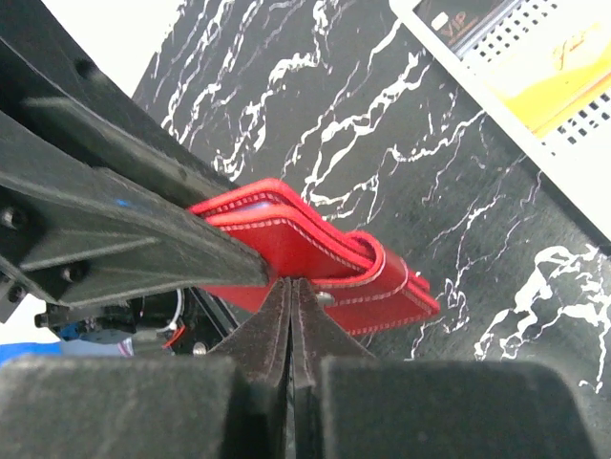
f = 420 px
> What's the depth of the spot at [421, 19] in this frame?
33.8 cm.
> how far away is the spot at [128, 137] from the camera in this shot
12.6 cm.
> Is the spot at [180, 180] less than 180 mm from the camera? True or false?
True.
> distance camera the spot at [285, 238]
12.3 cm.
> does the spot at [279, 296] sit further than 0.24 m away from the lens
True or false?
False.
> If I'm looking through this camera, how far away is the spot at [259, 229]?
12.1 cm.
